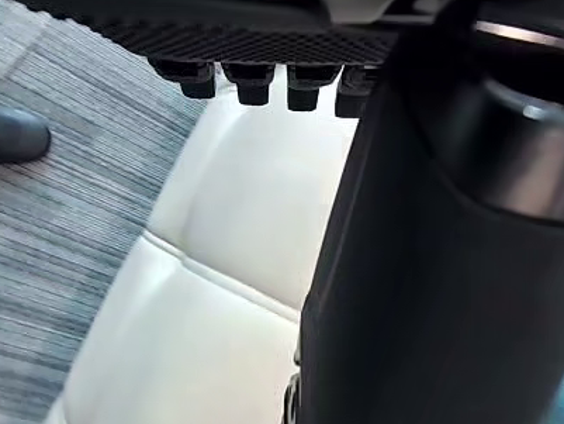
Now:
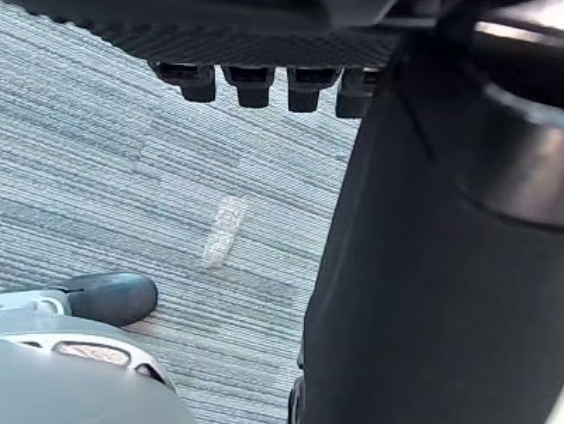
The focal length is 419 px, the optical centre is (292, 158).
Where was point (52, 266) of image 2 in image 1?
out of view
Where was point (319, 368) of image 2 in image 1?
on the gripper
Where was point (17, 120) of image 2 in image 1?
out of view
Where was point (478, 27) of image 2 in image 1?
moved
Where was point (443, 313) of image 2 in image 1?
on the gripper
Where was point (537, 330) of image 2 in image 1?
on the gripper
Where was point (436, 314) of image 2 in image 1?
on the gripper
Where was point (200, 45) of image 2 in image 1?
on the gripper
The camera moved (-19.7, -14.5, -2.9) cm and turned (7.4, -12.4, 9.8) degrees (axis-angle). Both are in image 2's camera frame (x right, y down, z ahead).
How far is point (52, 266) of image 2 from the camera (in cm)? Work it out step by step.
Match in image 1: out of view, so can't triangulate
Depth ≈ 57.9 cm
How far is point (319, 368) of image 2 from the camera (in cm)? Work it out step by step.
Match in image 1: it moves with the camera, so can't triangulate
Depth ≈ 6.4 cm
